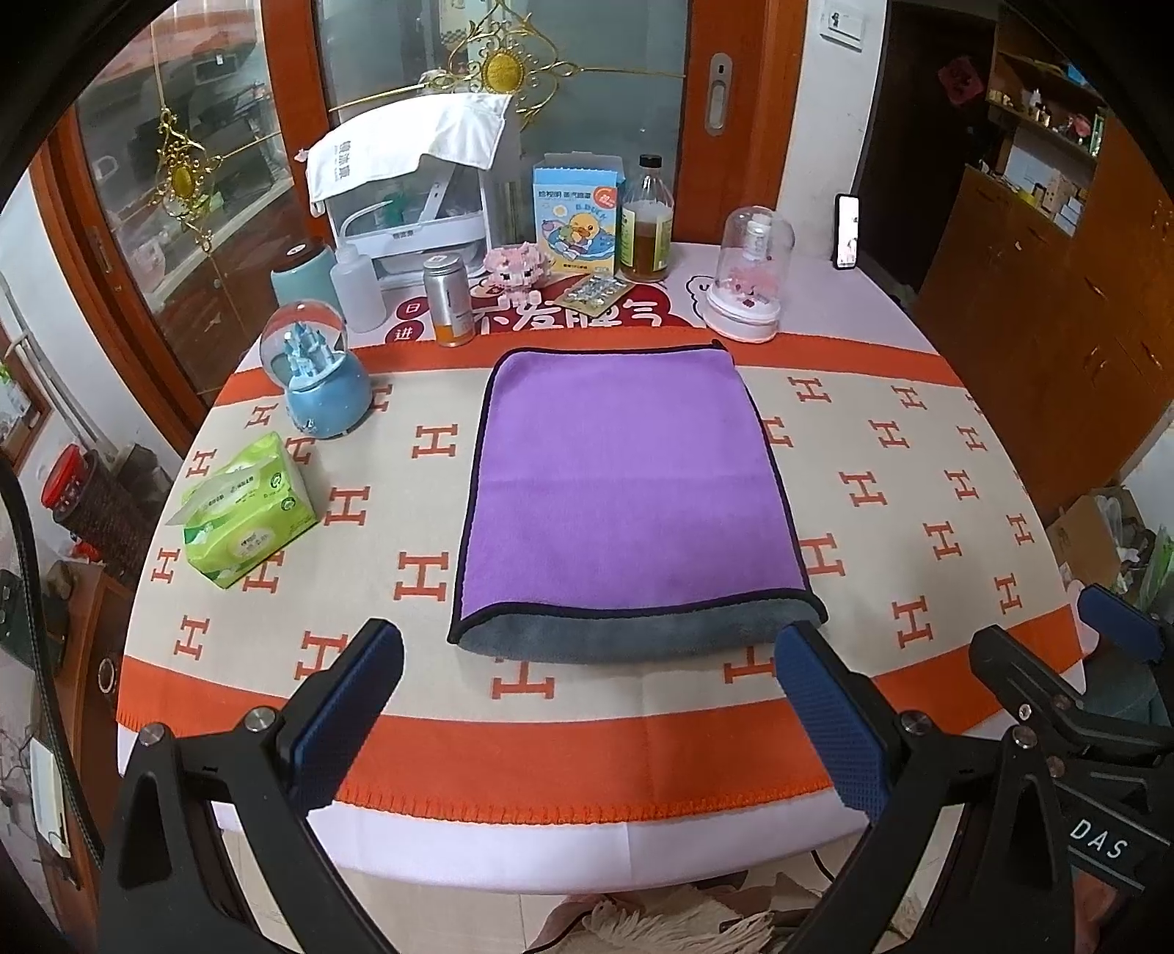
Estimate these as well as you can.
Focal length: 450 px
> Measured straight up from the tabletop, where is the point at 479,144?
22.6 centimetres
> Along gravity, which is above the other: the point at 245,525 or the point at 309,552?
the point at 245,525
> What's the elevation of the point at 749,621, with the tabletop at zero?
1.8 centimetres
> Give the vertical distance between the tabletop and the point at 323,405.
5.0 centimetres
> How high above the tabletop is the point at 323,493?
0.0 centimetres
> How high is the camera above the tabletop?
33.4 centimetres
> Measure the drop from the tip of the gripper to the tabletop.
20.7 centimetres
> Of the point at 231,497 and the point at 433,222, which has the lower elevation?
the point at 231,497
